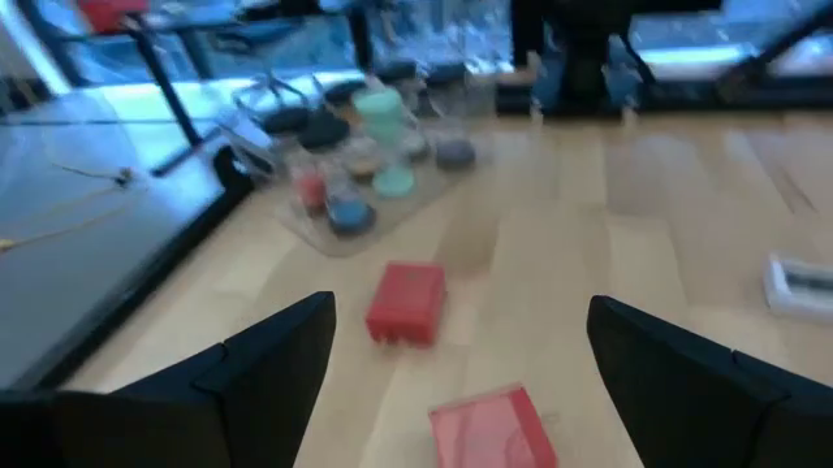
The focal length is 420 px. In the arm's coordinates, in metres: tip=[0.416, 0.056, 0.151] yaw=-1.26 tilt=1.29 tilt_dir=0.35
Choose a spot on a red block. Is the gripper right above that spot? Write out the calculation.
Red block: at (406, 307)
Going straight down, the gripper lands: below the picture
Offset right in the picture ≈ -0.035 m
Offset up in the picture ≈ 0.127 m
Picture right, in the arm's axes = (cos(yaw), sin(yaw)) = (cos(-1.26), sin(-1.26)) = (0.306, -0.952)
Picture up, in the arm's axes = (-sin(yaw), cos(yaw)) = (0.952, 0.306)
Move = offset right × picture right + offset up × picture up = -0.035 × (0.306, -0.952) + 0.127 × (0.952, 0.306) = (0.110, 0.072) m
New position = tip + move = (0.416, 0.056) + (0.110, 0.072) = (0.526, 0.128) m
Length of the move = √(0.110² + 0.072²) = 0.131 m
Lined up (within 0.02 m)? 0.131 ≥ 0.02, so no
